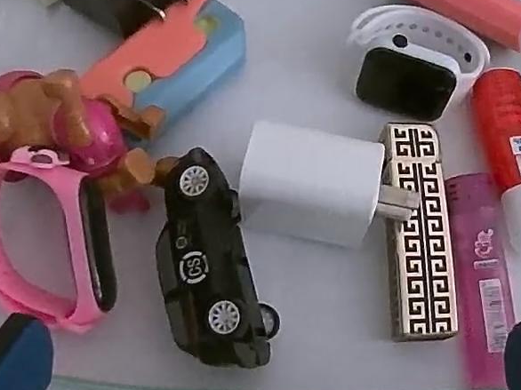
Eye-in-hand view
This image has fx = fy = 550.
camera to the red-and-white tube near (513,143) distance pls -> 19.9 cm, roughly.
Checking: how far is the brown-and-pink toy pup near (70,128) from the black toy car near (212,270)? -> Just about 6.6 cm.
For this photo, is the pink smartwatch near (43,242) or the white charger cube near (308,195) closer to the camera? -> The white charger cube is closer.
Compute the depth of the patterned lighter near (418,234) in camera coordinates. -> Estimated at 18.6 cm.
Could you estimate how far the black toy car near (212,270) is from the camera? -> About 16.3 cm from the camera.
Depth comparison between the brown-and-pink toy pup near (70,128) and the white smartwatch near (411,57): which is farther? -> The white smartwatch is further.
